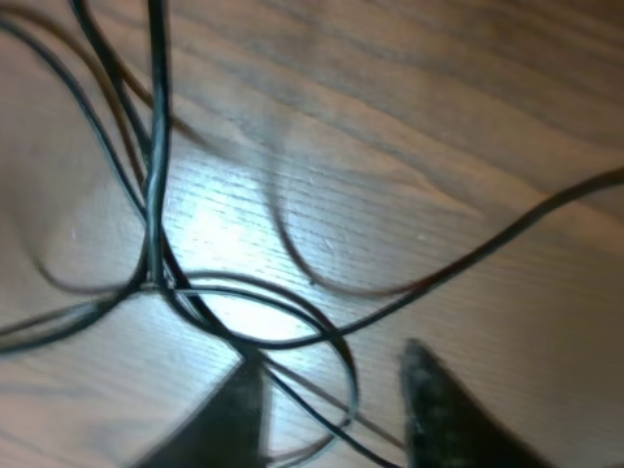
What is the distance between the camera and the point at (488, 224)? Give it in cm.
About 19.2 cm

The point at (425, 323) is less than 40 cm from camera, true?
Yes

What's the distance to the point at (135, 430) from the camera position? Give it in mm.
About 274 mm

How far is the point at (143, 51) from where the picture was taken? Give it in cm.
About 17.7 cm

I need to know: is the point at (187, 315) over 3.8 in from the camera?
Yes

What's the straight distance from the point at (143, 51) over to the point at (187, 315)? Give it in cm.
About 13.2 cm

